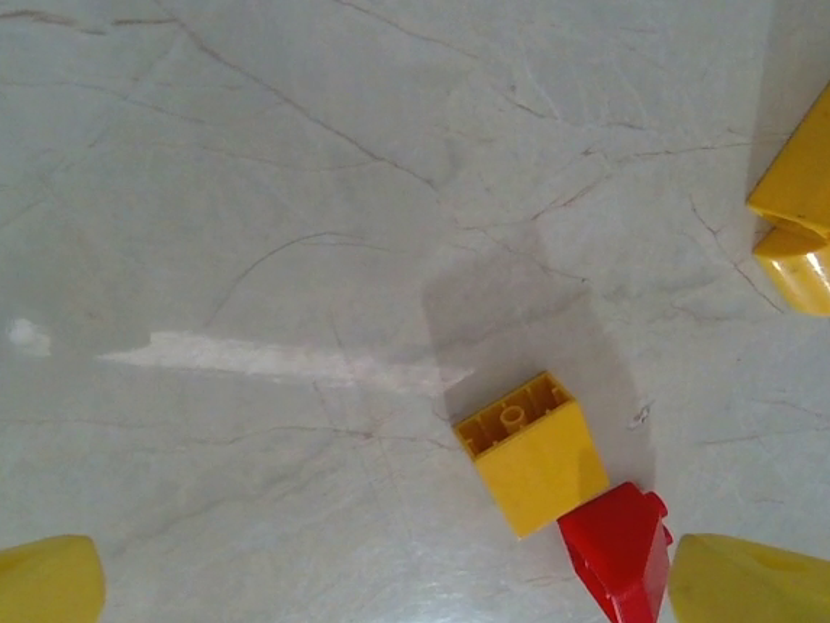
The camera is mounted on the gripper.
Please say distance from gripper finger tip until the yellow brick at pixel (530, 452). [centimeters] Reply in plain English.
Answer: The gap between the jaw tips and the yellow brick at pixel (530, 452) is about 7 cm.
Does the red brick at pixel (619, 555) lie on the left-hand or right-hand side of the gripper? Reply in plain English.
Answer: Measured against the claw, the red brick at pixel (619, 555) lies right.
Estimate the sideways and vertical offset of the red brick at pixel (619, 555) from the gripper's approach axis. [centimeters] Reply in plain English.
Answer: The alignment correction needed for the red brick at pixel (619, 555) in the gripper's frame is 7 cm to the right and 6 cm down.
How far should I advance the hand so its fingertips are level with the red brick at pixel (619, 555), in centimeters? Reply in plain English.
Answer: Only counting the approach direction, the red brick at pixel (619, 555) is forward of the fingertip plane by 6 cm.
